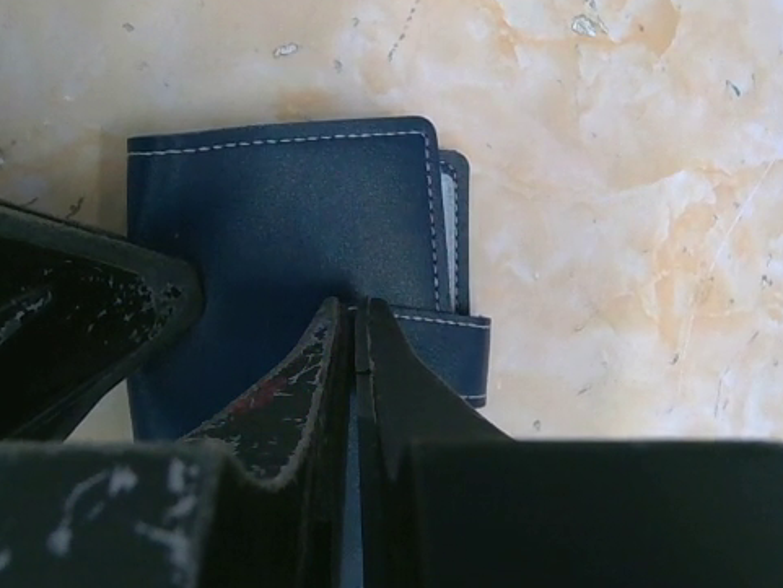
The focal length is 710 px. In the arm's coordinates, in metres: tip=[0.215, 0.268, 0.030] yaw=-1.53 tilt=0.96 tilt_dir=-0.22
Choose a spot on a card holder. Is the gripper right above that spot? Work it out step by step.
Card holder: pixel (288, 212)
Spot straight below the gripper: (327, 303)
Offset right in the image ≈ -0.014 m
Offset up in the image ≈ 0.022 m
Image right, in the arm's axes = (cos(yaw), sin(yaw)) = (cos(-1.53), sin(-1.53)) = (0.041, -0.999)
Image up, in the arm's axes = (-sin(yaw), cos(yaw)) = (0.999, 0.041)
Move = offset right · image right + offset up · image up = -0.014 · (0.041, -0.999) + 0.022 · (0.999, 0.041) = (0.021, 0.015) m
New position = tip + move = (0.215, 0.268) + (0.021, 0.015) = (0.236, 0.283) m
Distance to move = √(0.021² + 0.015²) = 0.026 m
Lined up (within 0.02 m)? 0.026 ≥ 0.02, so no
